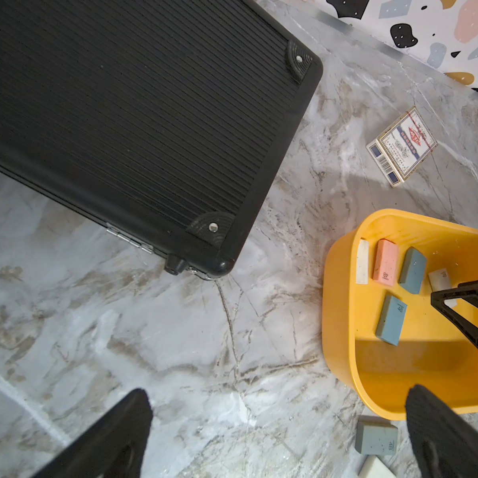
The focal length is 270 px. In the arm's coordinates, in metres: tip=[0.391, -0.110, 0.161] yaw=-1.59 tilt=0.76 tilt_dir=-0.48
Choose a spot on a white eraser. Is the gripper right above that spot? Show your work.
White eraser: pixel (363, 276)
Spot straight below the gripper: (210, 344)
Offset right in the image ≈ 0.154 m
Offset up in the image ≈ 0.058 m
Image right, in the arm's axes = (cos(yaw), sin(yaw)) = (cos(-1.59), sin(-1.59)) = (-0.019, -1.000)
Image up, in the arm's axes = (-sin(yaw), cos(yaw)) = (1.000, -0.019)
Move = offset right · image right + offset up · image up = 0.154 · (-0.019, -1.000) + 0.058 · (1.000, -0.019) = (0.055, -0.155) m
New position = tip + move = (0.391, -0.110) + (0.055, -0.155) = (0.446, -0.265) m
Distance to move = √(0.055² + (-0.155)²) = 0.164 m
Lined up (within 0.02 m)? 0.164 ≥ 0.02, so no
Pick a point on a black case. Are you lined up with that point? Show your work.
Black case: pixel (135, 106)
Spot straight below the gripper: (210, 344)
Offset right in the image ≈ -0.065 m
Offset up in the image ≈ 0.151 m
Image right, in the arm's axes = (cos(yaw), sin(yaw)) = (cos(-1.59), sin(-1.59)) = (-0.019, -1.000)
Image up, in the arm's axes = (-sin(yaw), cos(yaw)) = (1.000, -0.019)
Move = offset right · image right + offset up · image up = -0.065 · (-0.019, -1.000) + 0.151 · (1.000, -0.019) = (0.152, 0.062) m
New position = tip + move = (0.391, -0.110) + (0.152, 0.062) = (0.543, -0.048) m
Distance to move = √(0.152² + 0.062²) = 0.164 m
Lined up (within 0.02 m)? 0.164 ≥ 0.02, so no
